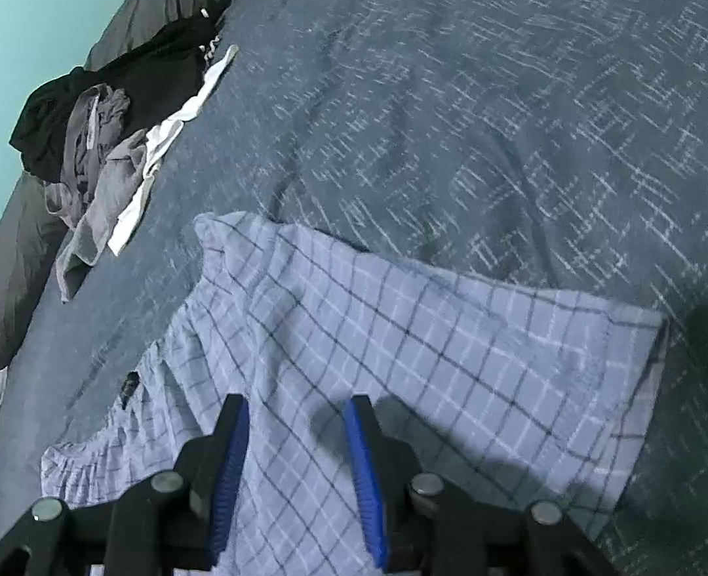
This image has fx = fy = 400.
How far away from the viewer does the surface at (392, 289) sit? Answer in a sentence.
From the viewpoint of this photo, the surface at (392, 289) is 14.1 centimetres away.
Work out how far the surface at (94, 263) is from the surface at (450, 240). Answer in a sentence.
Measured point to point, the surface at (94, 263) and the surface at (450, 240) are 51.4 centimetres apart.
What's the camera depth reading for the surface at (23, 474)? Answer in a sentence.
Along the camera's viewing axis, the surface at (23, 474) is 44.4 centimetres out.
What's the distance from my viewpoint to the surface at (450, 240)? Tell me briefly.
The depth of the surface at (450, 240) is 14.3 centimetres.
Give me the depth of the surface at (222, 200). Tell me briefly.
The depth of the surface at (222, 200) is 27.2 centimetres.
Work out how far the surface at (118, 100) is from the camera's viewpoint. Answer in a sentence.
In this image, the depth of the surface at (118, 100) is roughly 49.5 centimetres.
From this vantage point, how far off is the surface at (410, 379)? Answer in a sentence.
The camera's distance to the surface at (410, 379) comes out to 12.8 centimetres.
